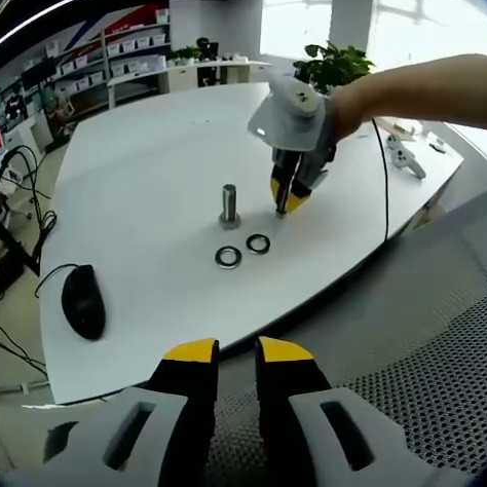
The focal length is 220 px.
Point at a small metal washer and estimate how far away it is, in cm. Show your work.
Location: (225, 265)
Endpoints: (215, 257), (240, 257)
Size in pixels = 240 − 215 = 25 px
Actual size ≈ 3.5 cm
Depth = focal length × actual size / size in pixels = 220 × 3.5 / 25 = 30.8 cm
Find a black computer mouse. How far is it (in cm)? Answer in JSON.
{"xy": [83, 309], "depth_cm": 21.5}
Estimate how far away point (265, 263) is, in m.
0.293
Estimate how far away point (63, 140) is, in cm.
236.2
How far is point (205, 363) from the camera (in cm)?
8.4
